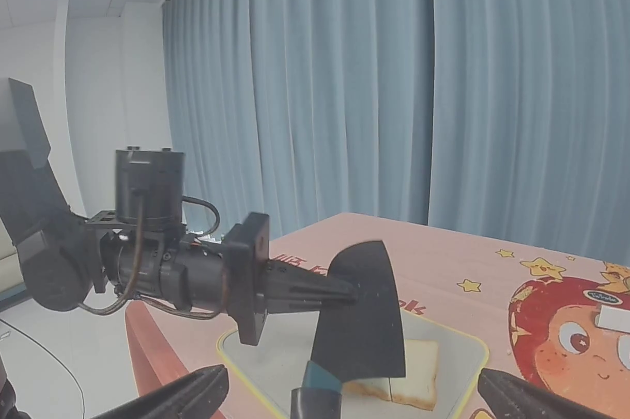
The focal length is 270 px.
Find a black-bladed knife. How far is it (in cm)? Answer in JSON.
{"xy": [360, 307], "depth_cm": 20.5}
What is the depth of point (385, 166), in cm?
119.9
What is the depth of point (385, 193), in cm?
125.1
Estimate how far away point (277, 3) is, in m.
1.236
